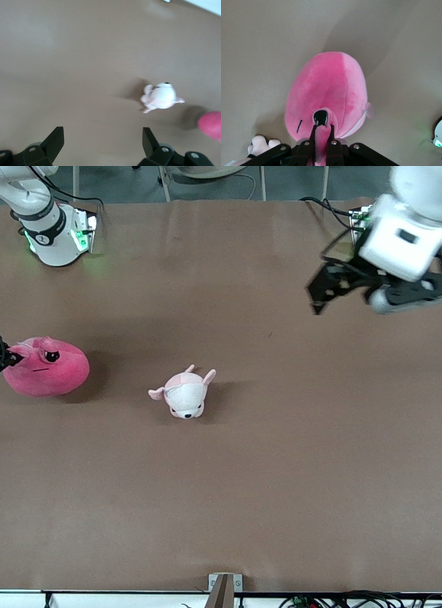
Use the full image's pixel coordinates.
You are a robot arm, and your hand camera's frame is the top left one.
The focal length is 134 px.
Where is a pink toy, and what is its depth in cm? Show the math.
Location: (211, 125)
Endpoints: (209, 112), (209, 136)
Size in pixels = 136 - 112 = 24 px
Physical size ~ 12.7 cm
Depth = focal length * physical size / size in pixels = 134 * 12.7 / 24 = 70.9 cm
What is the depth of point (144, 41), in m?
0.634
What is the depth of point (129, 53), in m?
0.633
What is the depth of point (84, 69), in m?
0.617
